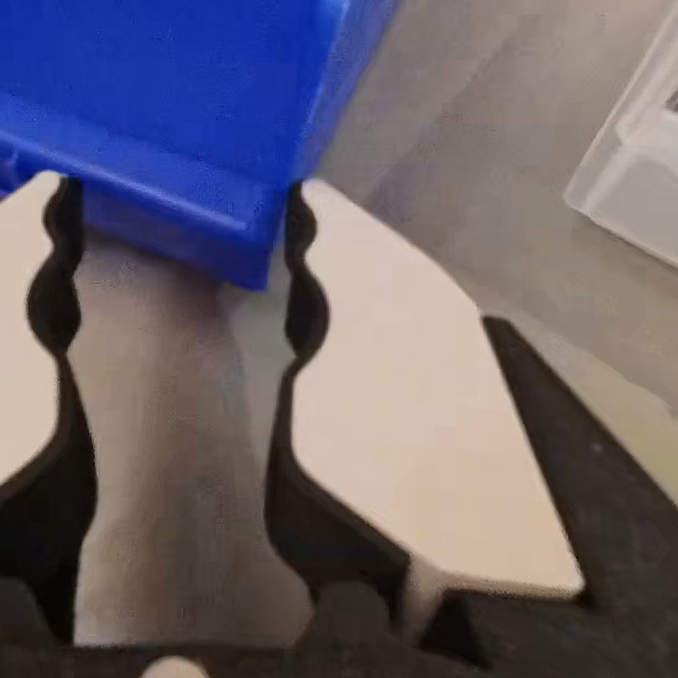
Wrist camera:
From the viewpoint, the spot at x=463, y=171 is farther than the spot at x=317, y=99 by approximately 8.4 cm.
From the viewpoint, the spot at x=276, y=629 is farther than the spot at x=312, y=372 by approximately 7.4 cm.
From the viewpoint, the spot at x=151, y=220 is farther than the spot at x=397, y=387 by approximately 5.1 cm.
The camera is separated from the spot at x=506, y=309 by 19.3 cm.
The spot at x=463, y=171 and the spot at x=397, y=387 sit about 13.6 cm from each other.
